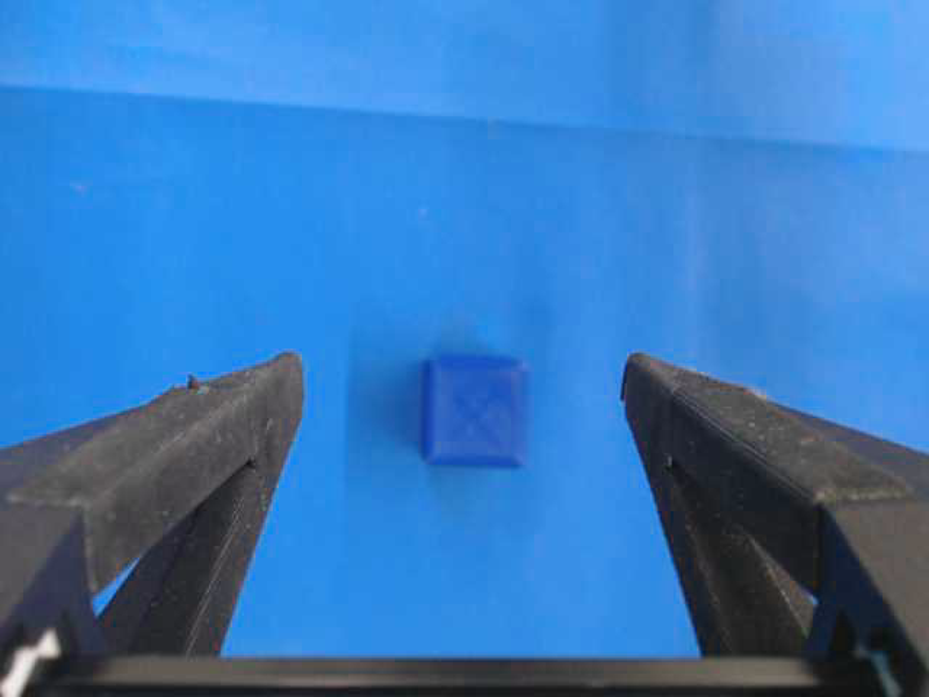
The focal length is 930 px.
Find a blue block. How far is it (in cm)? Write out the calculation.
Pixel: (473, 410)
Endpoints: (474, 353), (474, 465)
Span in pixels = 465 − 353 = 112 px
True span ≈ 4.0 cm
Depth = focal length × true span / span in pixels = 930 × 4.0 / 112 = 33.2 cm
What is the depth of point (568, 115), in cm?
37.2
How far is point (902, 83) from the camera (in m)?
0.380
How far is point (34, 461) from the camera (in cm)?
10.7
